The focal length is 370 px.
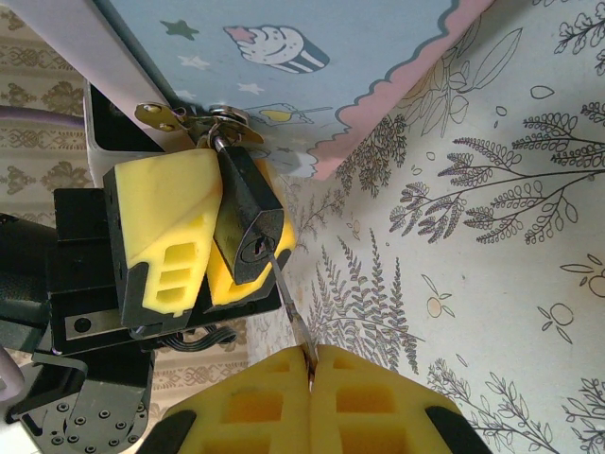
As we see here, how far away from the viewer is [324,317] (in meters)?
0.257

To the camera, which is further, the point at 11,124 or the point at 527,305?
the point at 11,124

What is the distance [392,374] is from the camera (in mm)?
75

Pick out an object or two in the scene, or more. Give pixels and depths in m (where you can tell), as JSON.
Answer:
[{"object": "thin key", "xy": [289, 302]}, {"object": "small black padlock", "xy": [249, 214], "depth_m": 0.098}, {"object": "bluish cartoon-printed box", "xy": [312, 57], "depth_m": 0.074}]

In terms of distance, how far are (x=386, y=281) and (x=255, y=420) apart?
114mm

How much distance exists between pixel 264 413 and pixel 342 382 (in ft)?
0.055

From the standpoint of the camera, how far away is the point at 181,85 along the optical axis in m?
0.090

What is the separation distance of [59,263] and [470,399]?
0.166 m

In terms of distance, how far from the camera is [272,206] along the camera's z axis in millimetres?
98

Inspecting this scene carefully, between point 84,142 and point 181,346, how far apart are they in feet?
1.930

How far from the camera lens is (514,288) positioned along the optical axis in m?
0.106

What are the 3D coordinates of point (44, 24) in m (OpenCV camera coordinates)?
(-0.047, -0.036, 0.066)

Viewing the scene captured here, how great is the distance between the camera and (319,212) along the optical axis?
0.262 metres

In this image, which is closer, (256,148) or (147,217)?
(147,217)

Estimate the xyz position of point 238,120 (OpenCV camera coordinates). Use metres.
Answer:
(-0.020, -0.031, 0.109)

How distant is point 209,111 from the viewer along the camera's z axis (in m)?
0.105

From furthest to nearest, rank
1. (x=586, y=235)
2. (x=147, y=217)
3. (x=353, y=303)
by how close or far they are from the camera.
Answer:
(x=353, y=303) > (x=147, y=217) > (x=586, y=235)

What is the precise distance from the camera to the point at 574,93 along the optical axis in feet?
0.290
